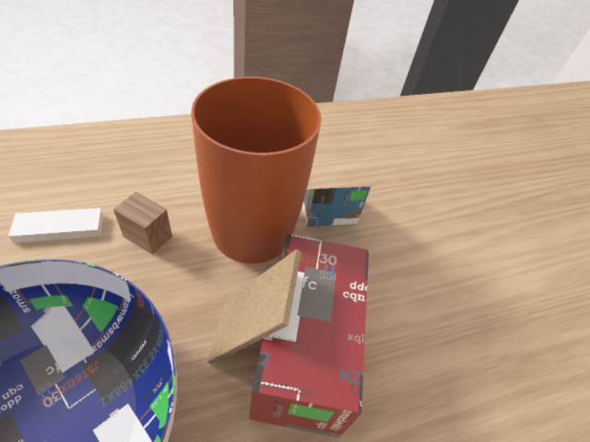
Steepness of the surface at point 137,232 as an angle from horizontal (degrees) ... 90
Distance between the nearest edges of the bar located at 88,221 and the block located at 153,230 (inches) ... 0.7
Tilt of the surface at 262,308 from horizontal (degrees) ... 61
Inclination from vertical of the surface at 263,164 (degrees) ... 0
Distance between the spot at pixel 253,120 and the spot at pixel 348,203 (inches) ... 4.4
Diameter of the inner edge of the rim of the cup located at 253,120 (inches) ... 3.3
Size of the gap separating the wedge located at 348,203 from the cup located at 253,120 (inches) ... 0.4
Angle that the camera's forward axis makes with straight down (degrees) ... 40
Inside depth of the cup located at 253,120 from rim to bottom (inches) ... 5.0
